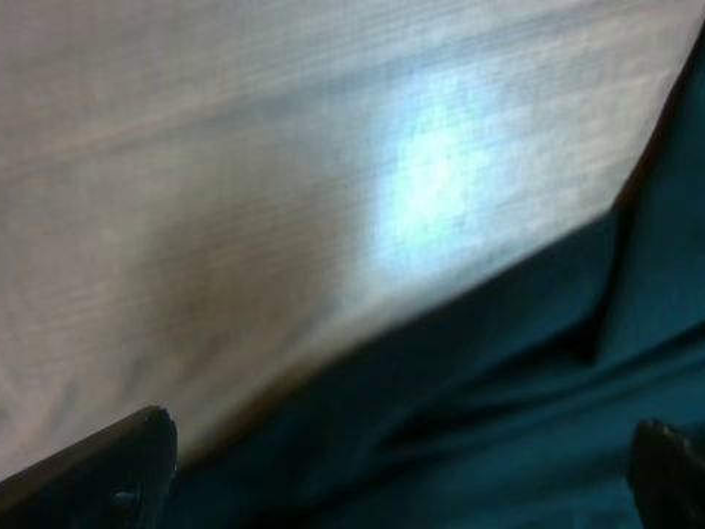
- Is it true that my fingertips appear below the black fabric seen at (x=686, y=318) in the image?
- Yes.
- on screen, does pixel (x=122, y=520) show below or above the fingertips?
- Below.
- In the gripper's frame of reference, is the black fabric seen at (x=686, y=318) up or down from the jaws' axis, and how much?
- 3.3cm down.
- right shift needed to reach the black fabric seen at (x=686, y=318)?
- Yes.
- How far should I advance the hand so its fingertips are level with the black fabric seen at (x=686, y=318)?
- 9.5cm.
